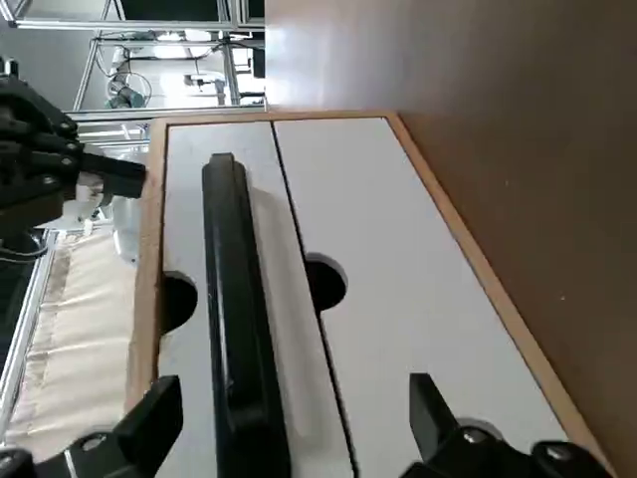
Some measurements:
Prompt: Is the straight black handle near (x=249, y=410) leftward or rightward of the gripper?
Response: Left

